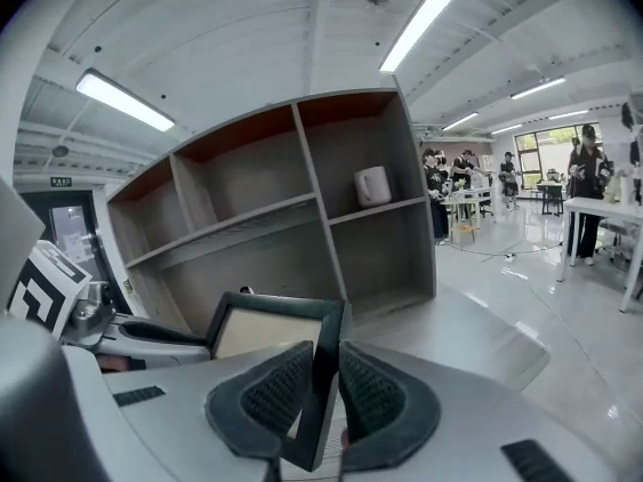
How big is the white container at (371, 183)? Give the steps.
Real size ≈ 9.1 cm
Edges: (367, 169), (377, 206)
Apparent size = √((377 − 367)² + (206 − 169)²) = 38 px
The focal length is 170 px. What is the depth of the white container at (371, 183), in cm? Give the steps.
Depth = focal length × real size ÷ apparent size = 170 × 9.1 ÷ 38 = 40.7 cm
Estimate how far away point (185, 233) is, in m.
0.45
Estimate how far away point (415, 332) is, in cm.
34.8
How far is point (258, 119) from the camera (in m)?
0.31
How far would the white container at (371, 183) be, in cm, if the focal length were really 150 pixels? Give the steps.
Depth = focal length × real size ÷ apparent size = 150 × 9.1 ÷ 38 = 35.9 cm
